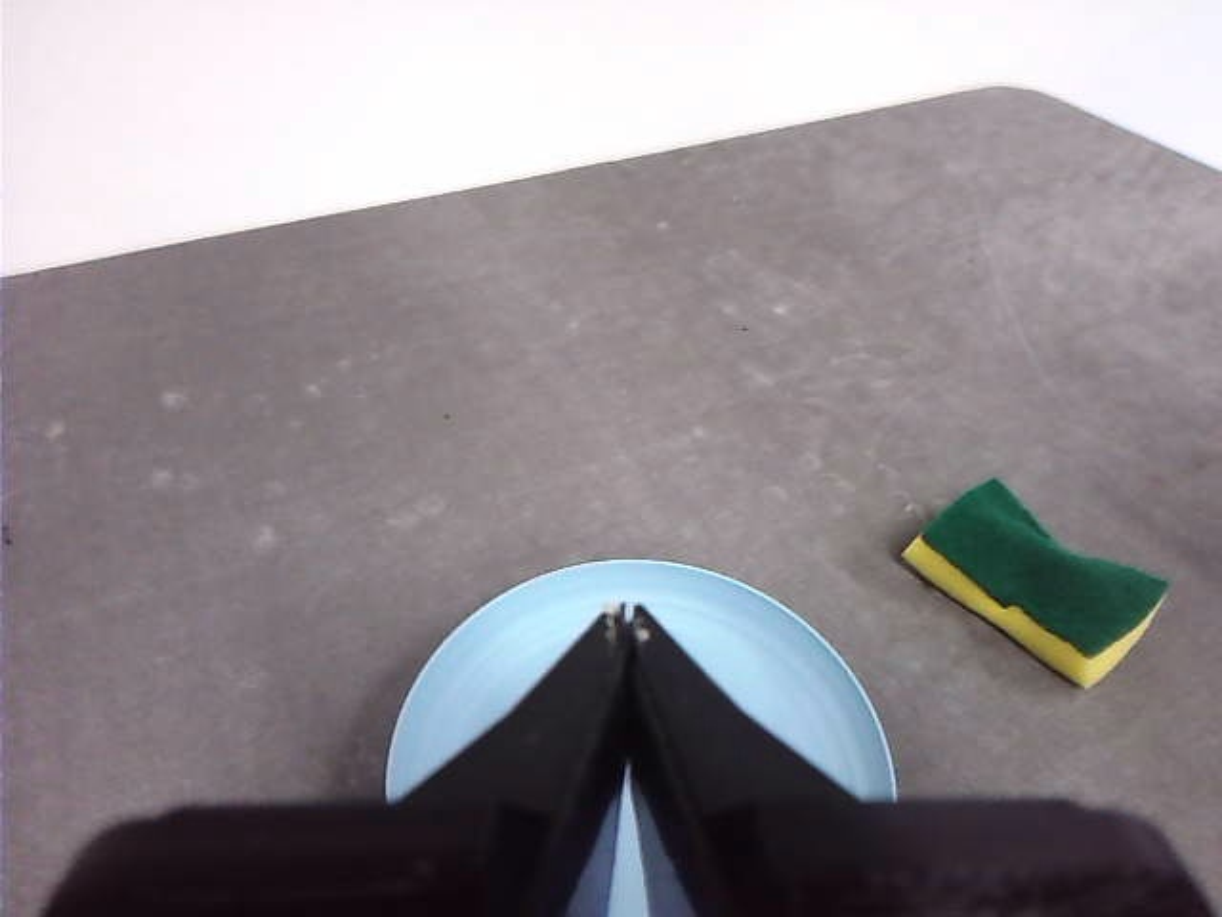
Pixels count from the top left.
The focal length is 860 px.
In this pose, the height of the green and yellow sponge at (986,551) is 38mm.
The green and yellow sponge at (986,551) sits 440mm from the camera.
